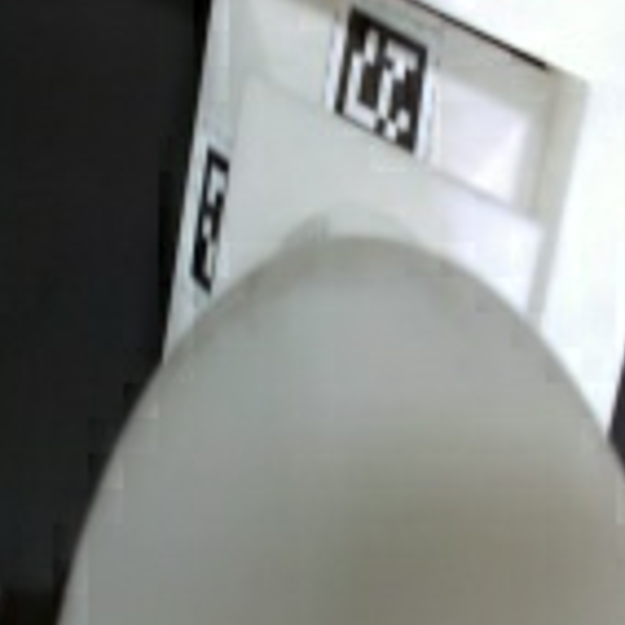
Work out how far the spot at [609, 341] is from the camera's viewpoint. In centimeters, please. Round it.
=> Roughly 16 centimeters.
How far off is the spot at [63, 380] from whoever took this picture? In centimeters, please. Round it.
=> Roughly 20 centimeters.
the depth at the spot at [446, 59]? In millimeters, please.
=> Roughly 167 millimeters.
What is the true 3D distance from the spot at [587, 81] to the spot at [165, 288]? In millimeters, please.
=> Roughly 112 millimeters.
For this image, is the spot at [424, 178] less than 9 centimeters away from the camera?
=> No.
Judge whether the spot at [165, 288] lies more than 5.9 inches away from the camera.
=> Yes.
